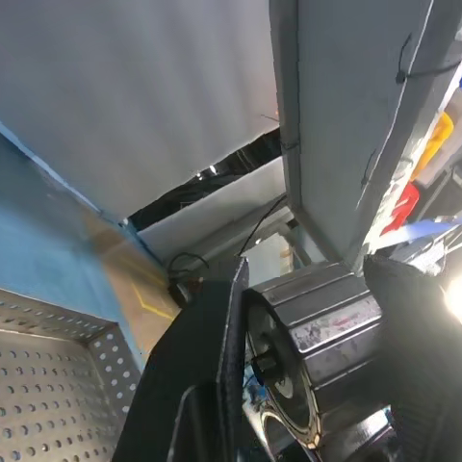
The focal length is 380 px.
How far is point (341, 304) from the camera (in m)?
0.088
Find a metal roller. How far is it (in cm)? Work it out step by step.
Position in the image: (313, 317)
Edge pixels: (281, 277), (361, 418)
Size in pixels = √((361 - 281)² + (418 - 277)²) = 162 px
Physical size ≈ 3.7 cm
Distance from the camera = focal length × physical size / size in pixels = 380 × 3.7 / 162 = 8.7 cm
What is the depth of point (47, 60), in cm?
46.7
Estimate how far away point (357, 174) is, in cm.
61.3
